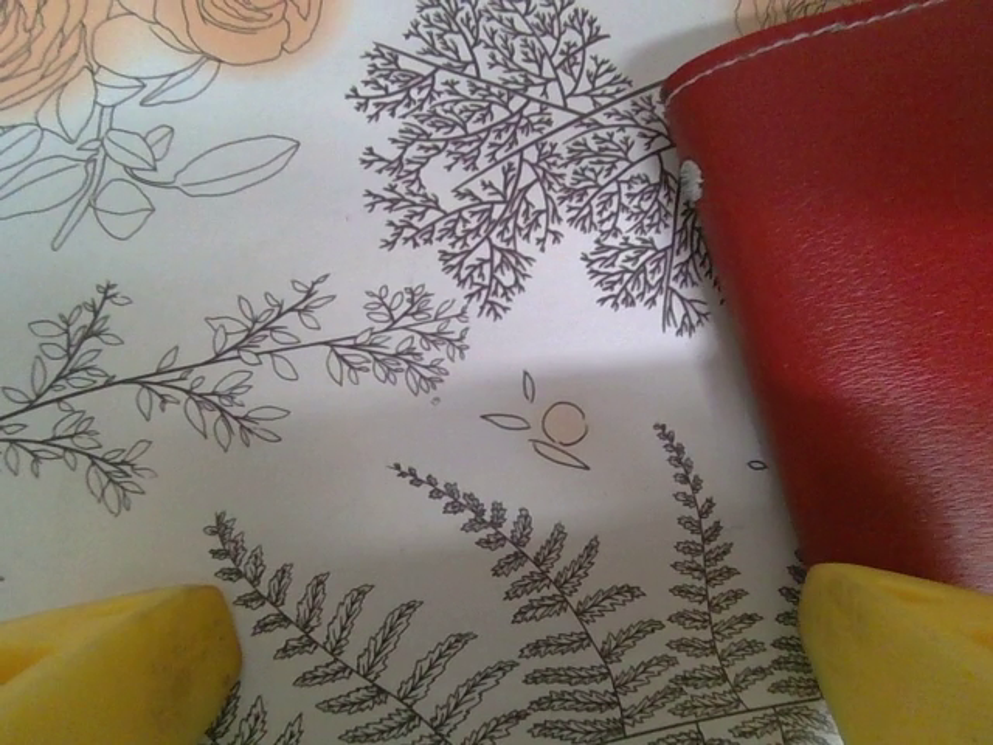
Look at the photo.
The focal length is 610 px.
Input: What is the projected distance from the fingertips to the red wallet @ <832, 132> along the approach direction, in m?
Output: Around 0.026 metres
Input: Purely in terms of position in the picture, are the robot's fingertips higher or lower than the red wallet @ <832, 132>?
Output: Lower
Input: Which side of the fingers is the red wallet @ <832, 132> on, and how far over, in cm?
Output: Right: 4.7 centimetres
